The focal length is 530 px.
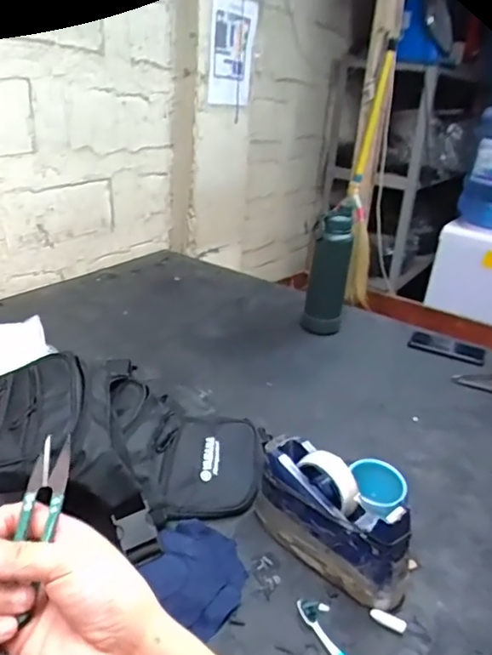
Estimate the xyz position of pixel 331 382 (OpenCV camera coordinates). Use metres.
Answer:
(0.162, 0.104, 1.000)

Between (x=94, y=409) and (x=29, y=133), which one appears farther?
(x=29, y=133)

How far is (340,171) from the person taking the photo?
2291 mm

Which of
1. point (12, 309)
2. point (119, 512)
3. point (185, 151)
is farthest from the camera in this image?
point (185, 151)

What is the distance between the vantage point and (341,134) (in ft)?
7.429

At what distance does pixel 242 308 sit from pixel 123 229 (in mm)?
491

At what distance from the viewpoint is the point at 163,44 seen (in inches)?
58.14

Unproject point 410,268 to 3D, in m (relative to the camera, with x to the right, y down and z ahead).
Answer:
(0.782, -0.281, 2.501)

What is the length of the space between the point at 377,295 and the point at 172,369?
4.400 feet

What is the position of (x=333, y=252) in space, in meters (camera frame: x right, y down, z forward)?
(0.193, -0.167, 1.165)

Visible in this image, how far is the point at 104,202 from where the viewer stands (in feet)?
4.861

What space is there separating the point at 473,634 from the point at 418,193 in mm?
1908

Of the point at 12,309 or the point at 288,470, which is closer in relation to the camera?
the point at 288,470

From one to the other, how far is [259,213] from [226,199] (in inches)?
11.45

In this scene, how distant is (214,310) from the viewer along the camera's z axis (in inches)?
50.89

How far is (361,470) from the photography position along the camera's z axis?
2.387 ft

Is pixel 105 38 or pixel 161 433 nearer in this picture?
pixel 161 433

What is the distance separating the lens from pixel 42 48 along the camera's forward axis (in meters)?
1.200

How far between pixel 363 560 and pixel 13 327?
0.754m

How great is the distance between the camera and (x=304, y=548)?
64.4 cm

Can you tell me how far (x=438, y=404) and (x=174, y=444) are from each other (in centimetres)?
56.1

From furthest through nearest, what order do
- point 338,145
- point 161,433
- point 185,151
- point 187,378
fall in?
point 338,145
point 185,151
point 187,378
point 161,433

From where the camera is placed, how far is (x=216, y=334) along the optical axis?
119.8cm
